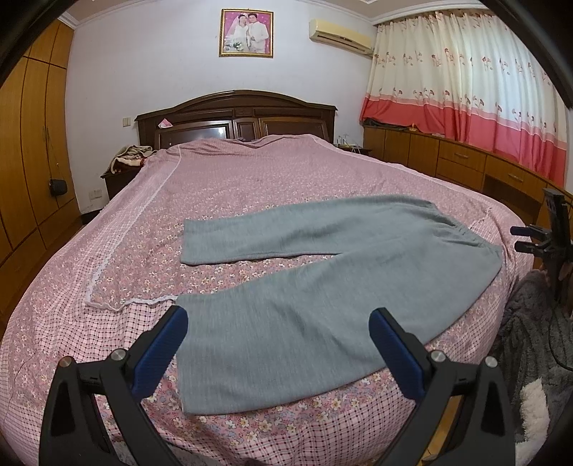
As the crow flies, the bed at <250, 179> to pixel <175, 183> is 28.6 cm.
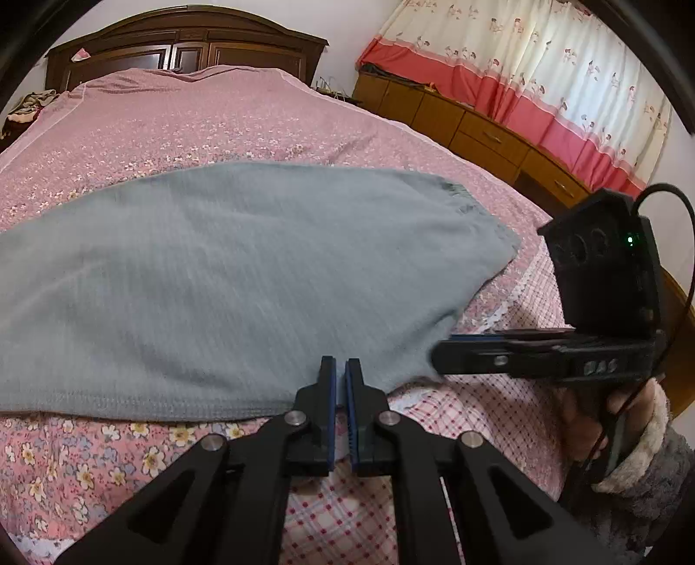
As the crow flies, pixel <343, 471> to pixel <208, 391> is 6.3 cm.
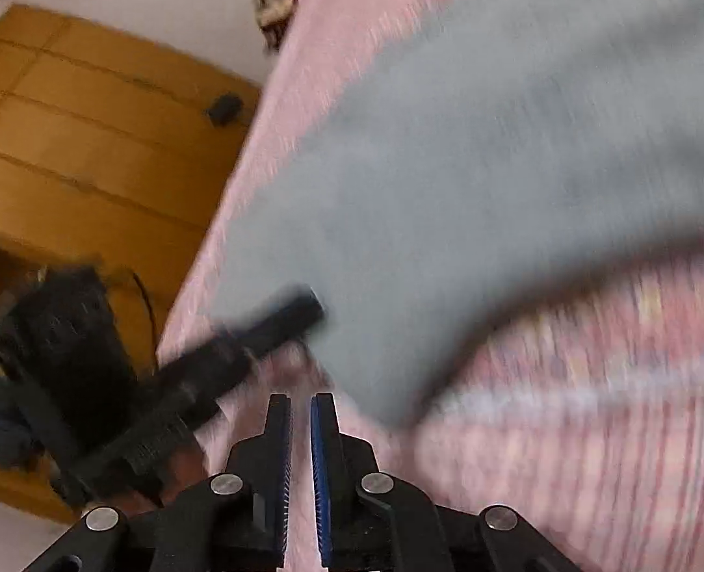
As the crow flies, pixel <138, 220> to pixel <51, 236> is 43.5 cm.
